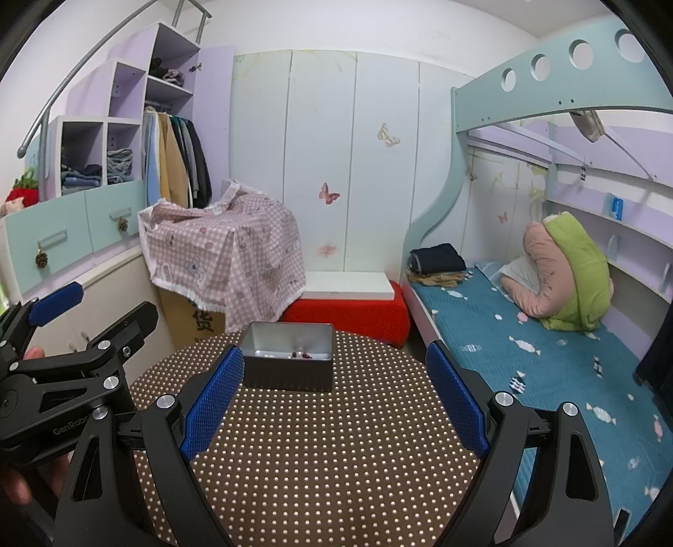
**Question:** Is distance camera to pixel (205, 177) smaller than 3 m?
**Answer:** yes

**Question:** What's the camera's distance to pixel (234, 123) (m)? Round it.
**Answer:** 1.3 m

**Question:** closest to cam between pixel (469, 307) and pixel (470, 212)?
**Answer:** pixel (469, 307)

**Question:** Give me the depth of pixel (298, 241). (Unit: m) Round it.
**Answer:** 1.5 m

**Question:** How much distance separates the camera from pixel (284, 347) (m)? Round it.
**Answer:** 0.5 m

